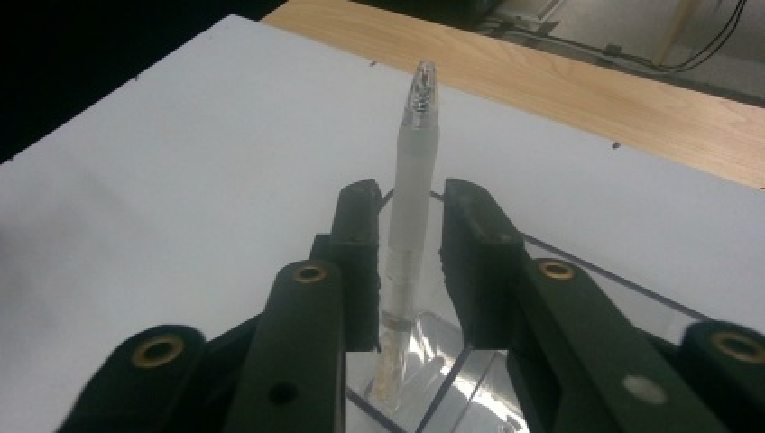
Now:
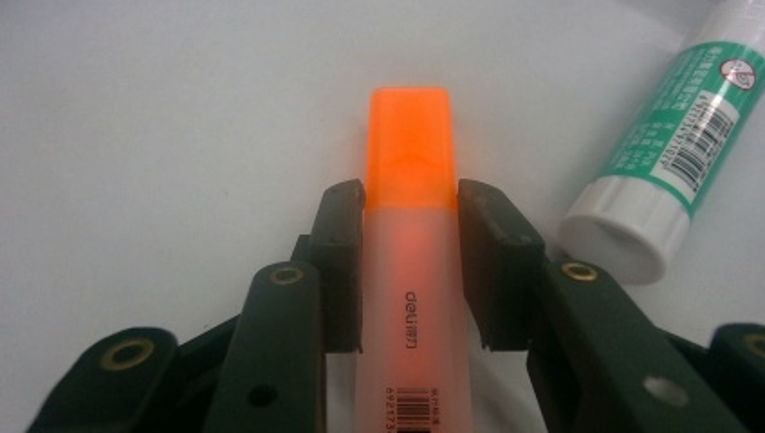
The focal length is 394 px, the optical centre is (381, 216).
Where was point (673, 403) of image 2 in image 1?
on the gripper
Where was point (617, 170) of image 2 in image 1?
out of view
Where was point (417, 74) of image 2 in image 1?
out of view
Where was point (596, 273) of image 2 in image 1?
on the gripper
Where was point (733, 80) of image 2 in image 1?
out of view
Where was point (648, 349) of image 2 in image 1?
on the gripper
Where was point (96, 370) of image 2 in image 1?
on the gripper
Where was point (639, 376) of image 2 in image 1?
on the gripper
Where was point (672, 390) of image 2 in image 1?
on the gripper
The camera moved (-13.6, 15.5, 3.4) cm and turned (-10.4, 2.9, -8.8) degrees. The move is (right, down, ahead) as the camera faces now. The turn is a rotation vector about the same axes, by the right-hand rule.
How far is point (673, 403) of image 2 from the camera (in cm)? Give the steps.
Match in image 1: it moves with the camera, so can't triangulate
Estimated depth ≈ 4.5 cm
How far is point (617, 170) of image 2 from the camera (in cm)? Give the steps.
Match in image 1: out of view, so can't triangulate
Estimated depth ≈ 9.5 cm
